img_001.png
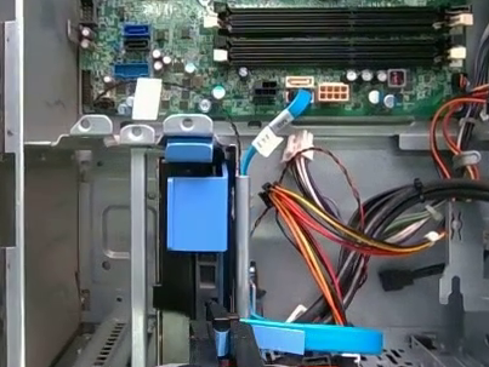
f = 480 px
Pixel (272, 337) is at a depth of 0.19 metres.
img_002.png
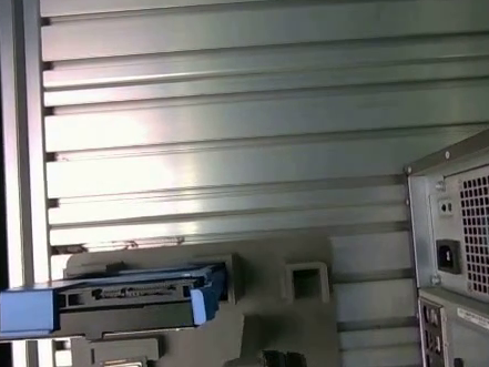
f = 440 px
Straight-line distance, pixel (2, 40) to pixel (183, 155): 0.19 metres.
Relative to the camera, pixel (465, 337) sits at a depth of 0.27 metres.
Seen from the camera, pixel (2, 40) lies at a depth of 0.39 metres.
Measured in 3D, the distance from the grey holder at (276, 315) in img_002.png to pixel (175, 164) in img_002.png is 0.15 metres.
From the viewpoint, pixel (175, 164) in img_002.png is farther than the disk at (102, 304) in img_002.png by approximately 0.16 metres.
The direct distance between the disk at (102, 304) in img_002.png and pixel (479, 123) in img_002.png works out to 0.33 metres.
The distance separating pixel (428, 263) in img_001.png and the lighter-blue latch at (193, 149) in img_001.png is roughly 0.23 metres.
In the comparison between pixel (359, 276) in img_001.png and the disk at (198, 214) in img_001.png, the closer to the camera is the disk at (198, 214) in img_001.png.
